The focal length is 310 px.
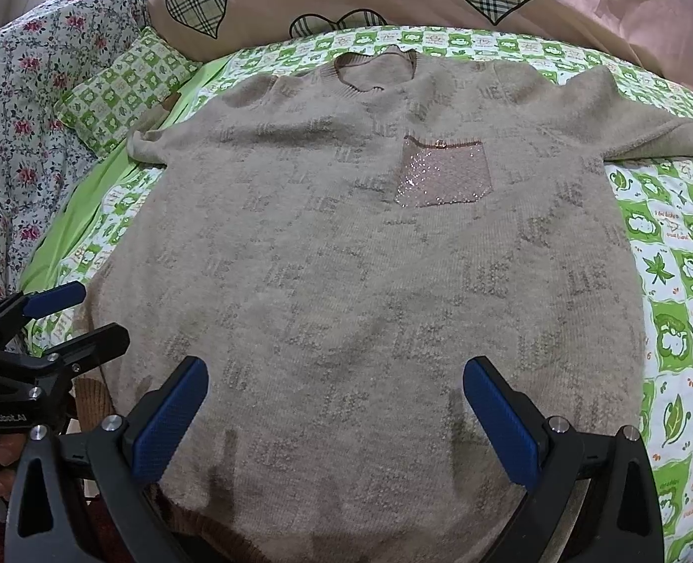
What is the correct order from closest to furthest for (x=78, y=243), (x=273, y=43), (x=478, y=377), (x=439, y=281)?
(x=478, y=377) → (x=439, y=281) → (x=78, y=243) → (x=273, y=43)

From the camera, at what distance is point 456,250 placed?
19.7 centimetres

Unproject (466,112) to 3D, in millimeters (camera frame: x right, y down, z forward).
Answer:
(130, -178, 271)

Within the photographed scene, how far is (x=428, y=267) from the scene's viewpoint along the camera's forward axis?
0.199 m

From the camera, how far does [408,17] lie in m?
0.404

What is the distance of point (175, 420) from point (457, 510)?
0.128 meters

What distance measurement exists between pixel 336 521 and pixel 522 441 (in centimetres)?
11.1

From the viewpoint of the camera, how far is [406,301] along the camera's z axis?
18.9 cm

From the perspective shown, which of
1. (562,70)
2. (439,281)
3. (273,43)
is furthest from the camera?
(273,43)

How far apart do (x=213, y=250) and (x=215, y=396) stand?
129mm

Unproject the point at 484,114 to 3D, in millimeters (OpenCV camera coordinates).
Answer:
(146, -173, 263)

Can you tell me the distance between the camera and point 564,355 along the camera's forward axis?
124mm

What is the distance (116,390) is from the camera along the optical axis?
0.617ft

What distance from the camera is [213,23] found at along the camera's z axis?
0.484m

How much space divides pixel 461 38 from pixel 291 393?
568 mm

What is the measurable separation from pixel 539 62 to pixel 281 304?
462 millimetres

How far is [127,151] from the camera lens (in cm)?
43.3

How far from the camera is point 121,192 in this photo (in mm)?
362

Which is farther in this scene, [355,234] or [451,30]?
[451,30]

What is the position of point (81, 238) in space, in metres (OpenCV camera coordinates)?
(-0.400, -0.061, 0.332)

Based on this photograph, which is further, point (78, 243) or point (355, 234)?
point (78, 243)

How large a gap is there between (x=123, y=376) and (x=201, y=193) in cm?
20.9

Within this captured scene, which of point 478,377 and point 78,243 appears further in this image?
point 78,243
